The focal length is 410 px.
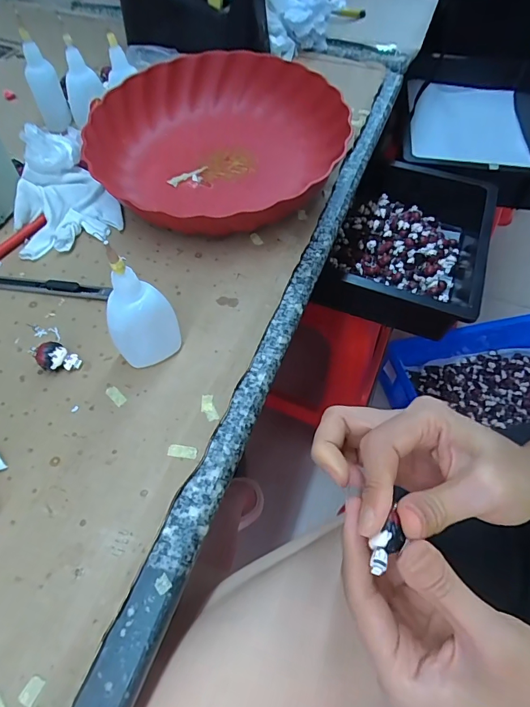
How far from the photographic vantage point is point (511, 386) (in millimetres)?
1119

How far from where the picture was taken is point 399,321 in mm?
614

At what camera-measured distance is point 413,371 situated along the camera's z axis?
111.6 cm

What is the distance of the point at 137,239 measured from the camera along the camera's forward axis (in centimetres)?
38.1

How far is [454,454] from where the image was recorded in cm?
21.7

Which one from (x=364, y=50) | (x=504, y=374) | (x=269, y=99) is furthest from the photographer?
(x=504, y=374)

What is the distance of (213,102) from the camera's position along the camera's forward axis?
0.47 meters

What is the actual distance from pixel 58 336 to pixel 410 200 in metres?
0.67

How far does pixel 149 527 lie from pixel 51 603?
6.0 cm

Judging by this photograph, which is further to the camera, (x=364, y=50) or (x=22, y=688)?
(x=364, y=50)

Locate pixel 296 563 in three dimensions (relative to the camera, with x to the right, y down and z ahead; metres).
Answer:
(0.025, 0.162, 0.319)

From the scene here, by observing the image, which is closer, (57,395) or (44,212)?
(57,395)

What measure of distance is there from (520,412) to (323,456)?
106.8 centimetres

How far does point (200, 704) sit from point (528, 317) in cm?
117.7

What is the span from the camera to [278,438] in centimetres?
100.8

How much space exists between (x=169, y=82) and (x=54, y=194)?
0.19 meters

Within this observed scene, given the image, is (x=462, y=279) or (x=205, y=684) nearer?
(x=205, y=684)

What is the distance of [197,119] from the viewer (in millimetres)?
468

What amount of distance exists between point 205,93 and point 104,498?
1.428 feet

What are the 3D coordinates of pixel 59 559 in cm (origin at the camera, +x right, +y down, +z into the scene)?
(-11.6, 11.6, 23.2)

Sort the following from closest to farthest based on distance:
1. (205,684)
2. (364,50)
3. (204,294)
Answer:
(205,684) < (204,294) < (364,50)

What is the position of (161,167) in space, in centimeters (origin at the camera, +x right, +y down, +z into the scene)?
(-10.9, -19.5, 43.3)

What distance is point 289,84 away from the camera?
445 millimetres
